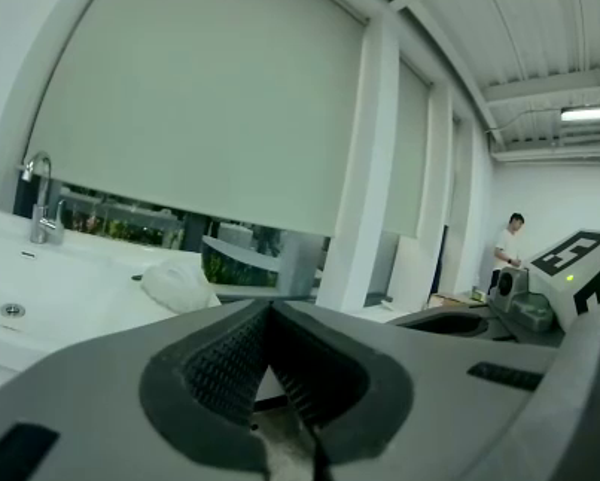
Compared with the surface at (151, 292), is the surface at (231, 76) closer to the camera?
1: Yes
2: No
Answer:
2
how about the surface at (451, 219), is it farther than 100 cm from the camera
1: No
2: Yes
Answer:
2
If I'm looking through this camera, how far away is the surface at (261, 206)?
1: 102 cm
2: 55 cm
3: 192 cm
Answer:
1
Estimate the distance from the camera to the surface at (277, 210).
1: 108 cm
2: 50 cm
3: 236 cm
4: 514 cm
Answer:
1
